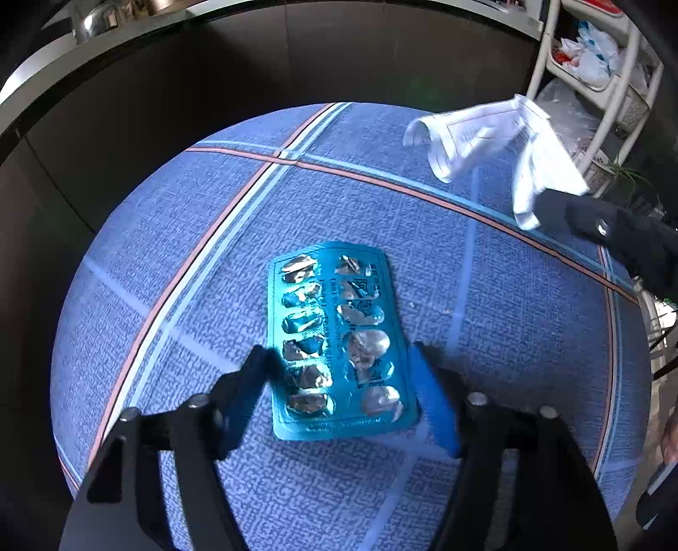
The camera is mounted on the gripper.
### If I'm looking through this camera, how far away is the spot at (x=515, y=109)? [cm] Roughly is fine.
9 cm

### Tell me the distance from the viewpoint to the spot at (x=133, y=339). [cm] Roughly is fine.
13 cm

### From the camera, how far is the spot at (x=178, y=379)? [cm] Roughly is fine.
12 cm

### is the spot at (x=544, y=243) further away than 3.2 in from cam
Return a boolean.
true

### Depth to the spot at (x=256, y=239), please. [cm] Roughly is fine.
16 cm

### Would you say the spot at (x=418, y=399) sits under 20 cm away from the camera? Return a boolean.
true

